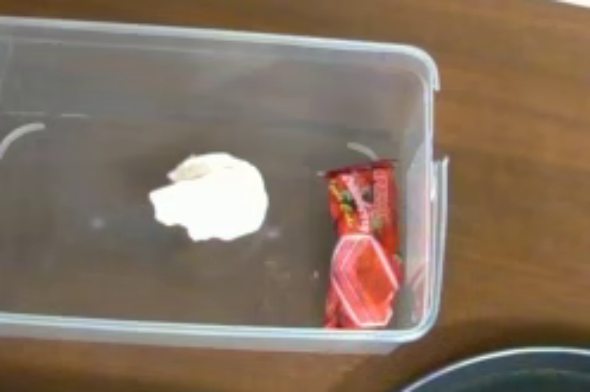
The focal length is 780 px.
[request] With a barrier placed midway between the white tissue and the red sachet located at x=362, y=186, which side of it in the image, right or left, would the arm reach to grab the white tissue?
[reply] left
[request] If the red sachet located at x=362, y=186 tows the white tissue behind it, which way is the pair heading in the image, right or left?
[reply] right
